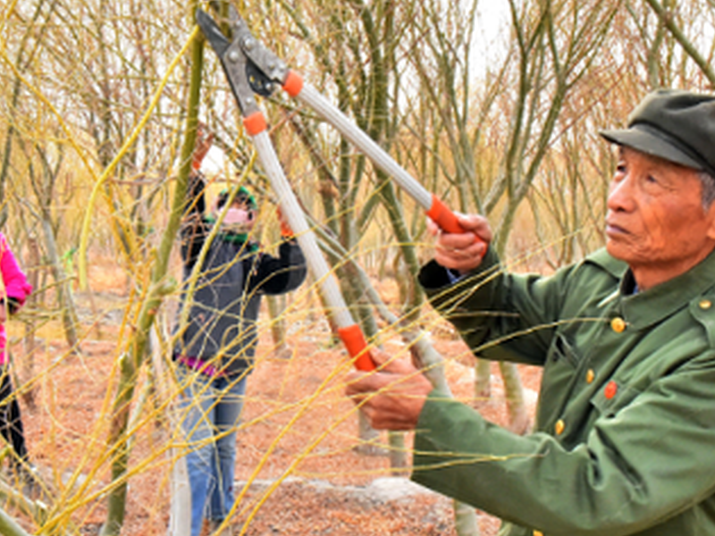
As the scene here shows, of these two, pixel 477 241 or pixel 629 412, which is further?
pixel 477 241

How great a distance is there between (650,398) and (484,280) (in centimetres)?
60

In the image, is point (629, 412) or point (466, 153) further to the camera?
point (466, 153)

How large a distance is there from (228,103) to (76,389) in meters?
4.24

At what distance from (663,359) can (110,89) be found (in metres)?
4.62

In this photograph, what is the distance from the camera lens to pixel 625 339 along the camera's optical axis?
5.95ft

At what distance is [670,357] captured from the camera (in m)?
1.64

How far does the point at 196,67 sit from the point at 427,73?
4.21m

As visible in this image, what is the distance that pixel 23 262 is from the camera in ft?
43.1

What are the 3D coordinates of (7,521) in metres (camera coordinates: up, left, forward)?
(-0.39, 0.53, 1.28)

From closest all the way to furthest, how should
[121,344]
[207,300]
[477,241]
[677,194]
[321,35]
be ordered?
[121,344]
[677,194]
[477,241]
[321,35]
[207,300]

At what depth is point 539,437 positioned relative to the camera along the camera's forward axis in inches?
61.2

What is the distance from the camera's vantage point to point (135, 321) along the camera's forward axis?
1.52m

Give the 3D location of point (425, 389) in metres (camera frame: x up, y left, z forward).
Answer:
(-0.23, -0.13, 1.72)

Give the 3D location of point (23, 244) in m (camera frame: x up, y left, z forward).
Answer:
(0.39, 5.50, 13.87)

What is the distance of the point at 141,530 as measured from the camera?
4.72 meters

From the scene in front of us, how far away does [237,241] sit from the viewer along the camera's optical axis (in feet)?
11.9

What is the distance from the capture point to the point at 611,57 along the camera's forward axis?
5879mm

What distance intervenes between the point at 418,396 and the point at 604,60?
478 cm

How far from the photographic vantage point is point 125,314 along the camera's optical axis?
1510 millimetres

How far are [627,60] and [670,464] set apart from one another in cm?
452

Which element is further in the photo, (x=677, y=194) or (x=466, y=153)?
(x=466, y=153)

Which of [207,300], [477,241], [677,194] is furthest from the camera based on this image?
[207,300]
